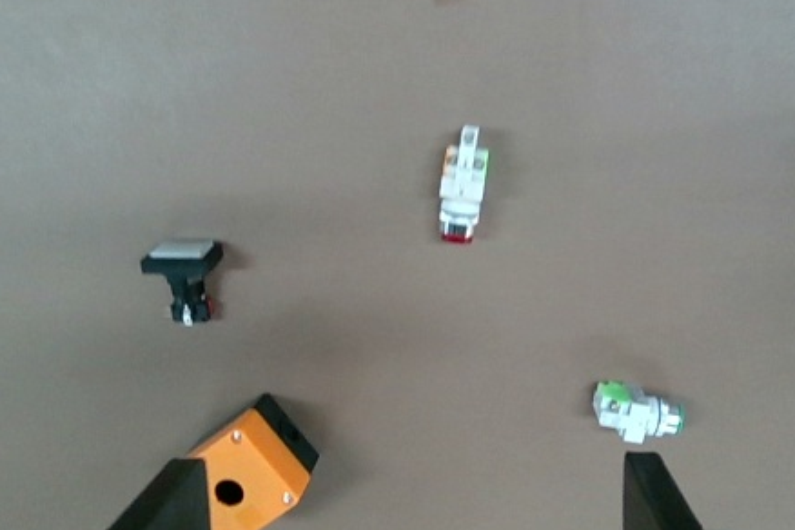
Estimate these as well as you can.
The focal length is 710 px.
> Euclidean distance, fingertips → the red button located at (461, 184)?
About 33.3 cm.
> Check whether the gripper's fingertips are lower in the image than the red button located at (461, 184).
Yes.
